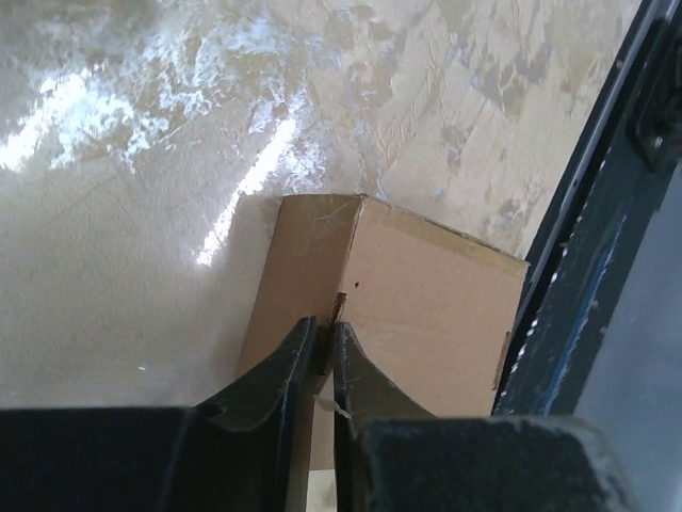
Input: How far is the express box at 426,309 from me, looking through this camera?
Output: Looks like 6.6 inches.
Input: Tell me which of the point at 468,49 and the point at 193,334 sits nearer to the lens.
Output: The point at 193,334 is nearer the lens.
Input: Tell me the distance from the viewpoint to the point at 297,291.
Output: It's 6.5 inches away.
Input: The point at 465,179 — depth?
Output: It's roughly 10.5 inches from the lens.
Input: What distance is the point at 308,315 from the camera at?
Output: Estimated at 6.2 inches.
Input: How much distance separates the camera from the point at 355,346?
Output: It's about 4.5 inches away.
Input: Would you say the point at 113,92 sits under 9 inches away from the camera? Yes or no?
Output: yes
